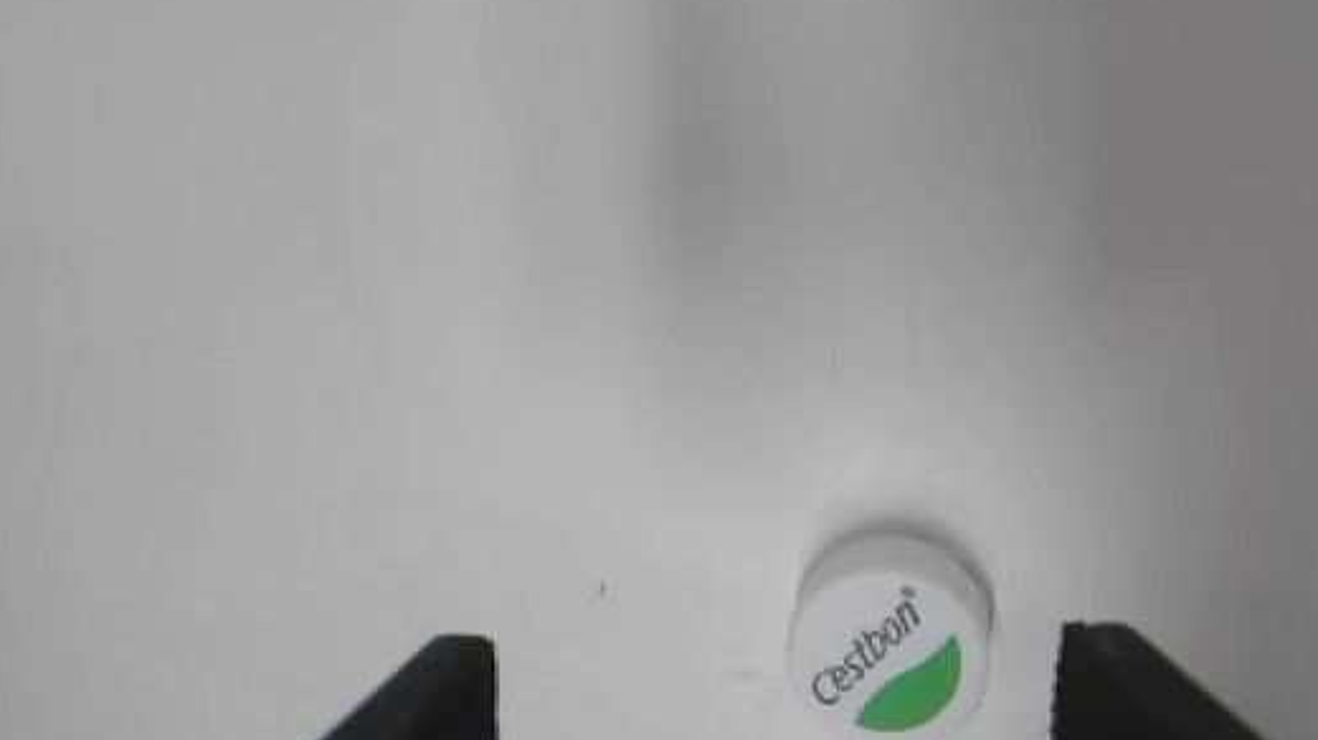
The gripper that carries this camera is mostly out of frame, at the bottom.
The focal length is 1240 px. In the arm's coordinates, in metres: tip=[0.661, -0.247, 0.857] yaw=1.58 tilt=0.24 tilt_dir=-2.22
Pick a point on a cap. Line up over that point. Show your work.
Cap: at (890, 637)
Going straight down, the gripper lands at: (862, 493)
Error right in the picture ≈ 0.006 m
Error up in the picture ≈ -0.019 m
Picture right, in the arm's axes = (cos(yaw), sin(yaw)) = (cos(1.58), sin(1.58)) = (-0.009, 1.000)
Picture up, in the arm's axes = (-sin(yaw), cos(yaw)) = (-1.000, -0.009)
Move = error right * picture right + error up * picture up = 0.006 * (-0.009, 1.000) + (-0.019) * (-1.000, -0.009) = (0.019, 0.006) m
Target = tip + move = (0.661, -0.247) + (0.019, 0.006) = (0.680, -0.241) m
Distance to move = sqrt(0.019^2 + 0.006^2) = 0.01992 m
Lined up before the move (within 0.02 m)? 0.01992 < 0.02, so yes
